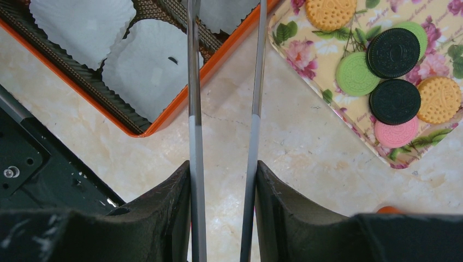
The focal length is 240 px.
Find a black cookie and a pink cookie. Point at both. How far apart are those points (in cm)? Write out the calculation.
Black cookie: at (394, 96), depth ≈ 23.2 cm
Pink cookie: at (394, 136), depth ≈ 24.9 cm
Offset across the image ≈ 4.1 cm
Depth offset = 24.9 - 23.2 = 1.7 cm
Straight-line distance = √(offset across the image² + depth offset²) = √(4.1² + 1.7²) = 4.4 cm
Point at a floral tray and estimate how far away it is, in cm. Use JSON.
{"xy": [312, 48], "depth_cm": 24.3}
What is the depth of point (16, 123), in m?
0.253
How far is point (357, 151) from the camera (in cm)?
26.2
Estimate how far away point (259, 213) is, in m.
0.120
